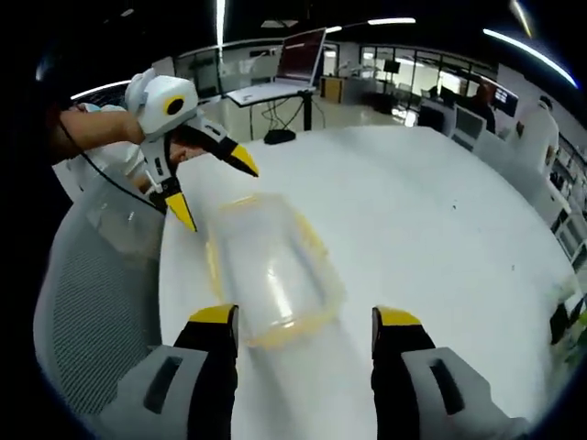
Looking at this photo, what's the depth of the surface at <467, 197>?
36.8 cm
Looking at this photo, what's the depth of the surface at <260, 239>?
29.0 cm
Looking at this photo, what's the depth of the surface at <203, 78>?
381.3 cm
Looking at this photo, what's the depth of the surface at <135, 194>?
26.3 cm
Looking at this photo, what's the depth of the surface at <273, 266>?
25.8 cm
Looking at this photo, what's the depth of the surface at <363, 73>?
385.1 cm
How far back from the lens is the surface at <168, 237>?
29.4 cm
